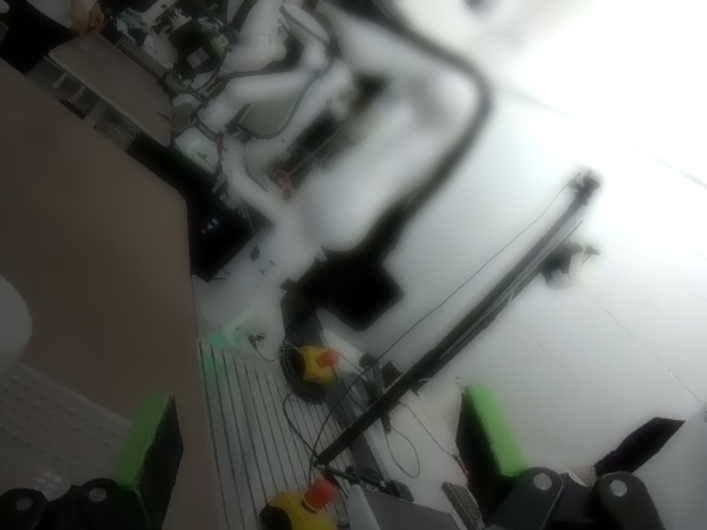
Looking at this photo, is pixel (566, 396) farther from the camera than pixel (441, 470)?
yes
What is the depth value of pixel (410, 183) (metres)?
0.98
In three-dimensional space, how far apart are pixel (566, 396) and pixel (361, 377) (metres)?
1.67
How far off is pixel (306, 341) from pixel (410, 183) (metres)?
0.50
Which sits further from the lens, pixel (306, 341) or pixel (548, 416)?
pixel (548, 416)
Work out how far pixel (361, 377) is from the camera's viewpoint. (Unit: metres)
1.28
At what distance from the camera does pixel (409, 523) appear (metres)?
0.87
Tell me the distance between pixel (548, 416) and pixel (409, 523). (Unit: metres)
1.88
